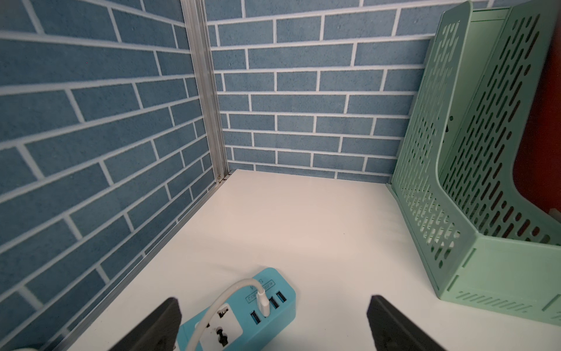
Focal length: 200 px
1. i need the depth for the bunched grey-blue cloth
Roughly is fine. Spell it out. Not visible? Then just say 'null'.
null
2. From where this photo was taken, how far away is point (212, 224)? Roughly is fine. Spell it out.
Thirteen inches
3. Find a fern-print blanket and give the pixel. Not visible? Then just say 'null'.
null
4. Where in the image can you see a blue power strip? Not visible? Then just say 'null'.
(287, 312)
